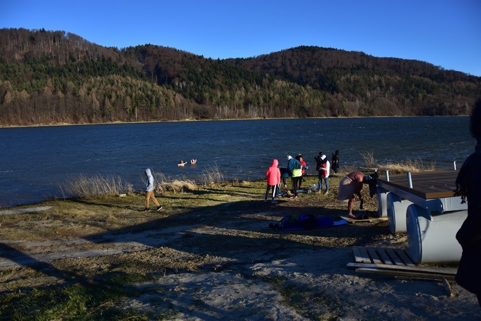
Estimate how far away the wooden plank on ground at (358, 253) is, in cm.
658.2
